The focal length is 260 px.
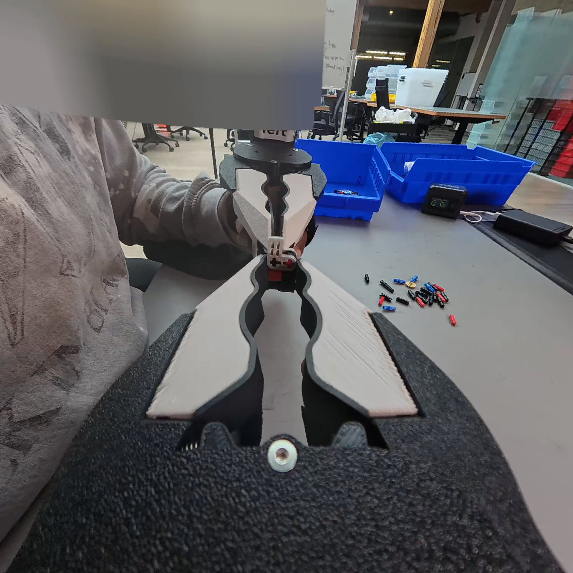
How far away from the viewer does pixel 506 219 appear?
52.6cm

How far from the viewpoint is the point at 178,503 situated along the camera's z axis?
0.045m

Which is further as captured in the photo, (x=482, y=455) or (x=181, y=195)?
(x=181, y=195)

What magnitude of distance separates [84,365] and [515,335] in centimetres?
42.5

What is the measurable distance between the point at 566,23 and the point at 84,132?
20.644ft

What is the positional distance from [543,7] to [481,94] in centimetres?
120.7

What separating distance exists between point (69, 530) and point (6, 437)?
0.161 m

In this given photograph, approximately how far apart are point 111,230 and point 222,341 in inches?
10.48

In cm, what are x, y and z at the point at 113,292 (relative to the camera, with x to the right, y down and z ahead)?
(-17.2, 0.5, 26.3)

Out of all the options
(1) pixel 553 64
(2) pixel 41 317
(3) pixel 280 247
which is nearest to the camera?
(3) pixel 280 247

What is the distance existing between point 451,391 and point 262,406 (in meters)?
0.181

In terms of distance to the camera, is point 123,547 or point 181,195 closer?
point 123,547

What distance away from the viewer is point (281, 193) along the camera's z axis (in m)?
0.216

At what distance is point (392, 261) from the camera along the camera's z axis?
0.422m

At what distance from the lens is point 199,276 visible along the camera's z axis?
362 mm

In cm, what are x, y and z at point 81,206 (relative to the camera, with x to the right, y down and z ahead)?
(-17.6, -6.9, 22.5)

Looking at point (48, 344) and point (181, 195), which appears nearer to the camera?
point (48, 344)

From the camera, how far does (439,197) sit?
56.4 centimetres

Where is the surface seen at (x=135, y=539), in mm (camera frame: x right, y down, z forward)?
(-24, 40, 42)

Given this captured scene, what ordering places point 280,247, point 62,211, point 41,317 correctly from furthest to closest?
1. point 62,211
2. point 41,317
3. point 280,247

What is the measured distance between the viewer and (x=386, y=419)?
2.47 inches

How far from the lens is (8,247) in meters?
0.155

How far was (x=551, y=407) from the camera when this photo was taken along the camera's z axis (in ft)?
0.761
